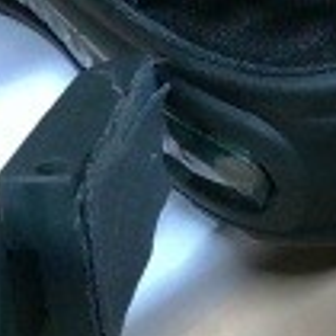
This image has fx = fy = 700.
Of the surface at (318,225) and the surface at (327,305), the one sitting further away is the surface at (327,305).
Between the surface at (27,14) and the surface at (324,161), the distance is 0.076m.
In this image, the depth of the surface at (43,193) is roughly 0.072m.
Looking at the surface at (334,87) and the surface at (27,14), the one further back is the surface at (27,14).
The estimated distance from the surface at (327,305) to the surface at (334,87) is 0.050m.
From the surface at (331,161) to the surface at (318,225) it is 0.011m.
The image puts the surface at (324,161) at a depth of 0.085m.
